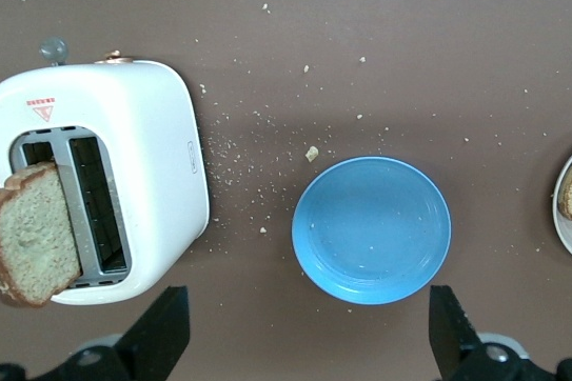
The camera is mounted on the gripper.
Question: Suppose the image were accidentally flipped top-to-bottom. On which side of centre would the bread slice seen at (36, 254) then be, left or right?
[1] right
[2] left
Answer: 2

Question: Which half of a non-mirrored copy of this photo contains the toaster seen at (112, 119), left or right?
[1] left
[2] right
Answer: 1

